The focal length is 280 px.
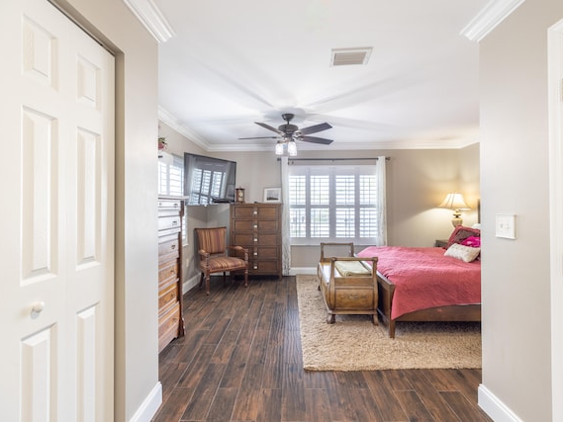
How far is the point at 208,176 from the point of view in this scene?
4.58m

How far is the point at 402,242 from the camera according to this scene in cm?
534

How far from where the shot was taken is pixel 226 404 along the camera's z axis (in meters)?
1.86

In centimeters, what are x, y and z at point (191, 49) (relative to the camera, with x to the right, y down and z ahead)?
(-71, -128, 222)

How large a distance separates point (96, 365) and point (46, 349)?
337mm

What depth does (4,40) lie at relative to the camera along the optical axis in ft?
3.07

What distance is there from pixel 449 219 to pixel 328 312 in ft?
11.6

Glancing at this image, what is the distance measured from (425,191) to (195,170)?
4271 millimetres

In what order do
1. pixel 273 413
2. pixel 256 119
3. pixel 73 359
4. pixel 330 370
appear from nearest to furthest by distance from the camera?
pixel 73 359 → pixel 273 413 → pixel 330 370 → pixel 256 119

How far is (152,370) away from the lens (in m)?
1.81

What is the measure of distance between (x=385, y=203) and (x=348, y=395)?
3923 millimetres

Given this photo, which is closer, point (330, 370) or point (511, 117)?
point (511, 117)

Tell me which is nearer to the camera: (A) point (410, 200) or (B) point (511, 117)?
(B) point (511, 117)

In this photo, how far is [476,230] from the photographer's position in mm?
3929

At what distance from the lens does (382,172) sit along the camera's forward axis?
5.24 m

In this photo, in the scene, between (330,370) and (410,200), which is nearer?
(330,370)

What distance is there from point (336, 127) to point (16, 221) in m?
4.03

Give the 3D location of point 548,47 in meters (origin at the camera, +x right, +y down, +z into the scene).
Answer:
(1.28, -0.78, 1.29)

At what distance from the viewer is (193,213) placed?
4.90 meters

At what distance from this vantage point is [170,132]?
159 inches

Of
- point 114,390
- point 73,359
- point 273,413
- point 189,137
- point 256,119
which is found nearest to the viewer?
point 73,359

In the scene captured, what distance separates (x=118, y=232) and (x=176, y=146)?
120 inches

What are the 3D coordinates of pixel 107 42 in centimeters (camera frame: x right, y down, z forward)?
(-87, -85, 141)
